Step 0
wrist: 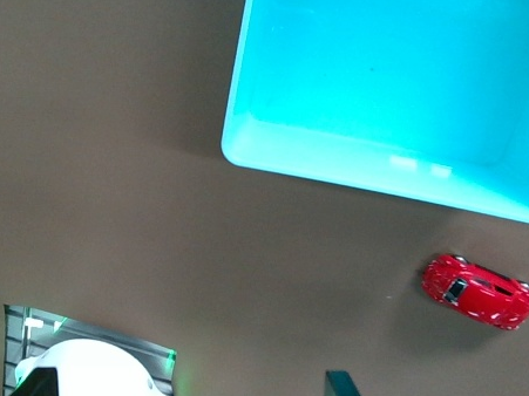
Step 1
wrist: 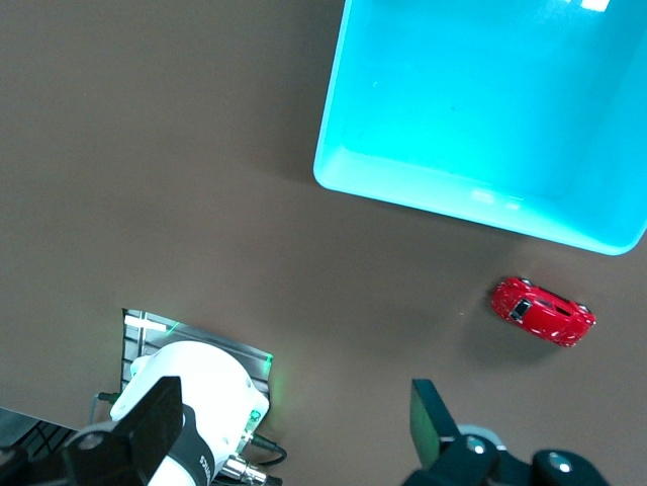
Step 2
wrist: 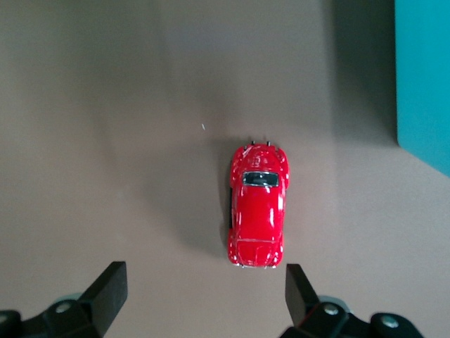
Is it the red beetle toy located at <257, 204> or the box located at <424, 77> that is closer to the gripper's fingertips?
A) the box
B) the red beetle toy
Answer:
B
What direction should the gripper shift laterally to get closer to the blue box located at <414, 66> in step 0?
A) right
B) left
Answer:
A
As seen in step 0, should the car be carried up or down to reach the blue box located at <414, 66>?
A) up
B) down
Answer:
A
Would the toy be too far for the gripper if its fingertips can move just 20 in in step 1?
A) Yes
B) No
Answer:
B
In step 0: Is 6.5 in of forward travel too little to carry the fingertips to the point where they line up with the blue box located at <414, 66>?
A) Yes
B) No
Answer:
A
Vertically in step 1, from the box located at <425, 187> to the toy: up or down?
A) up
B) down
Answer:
B
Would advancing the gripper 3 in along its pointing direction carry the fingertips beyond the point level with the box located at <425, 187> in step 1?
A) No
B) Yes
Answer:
A
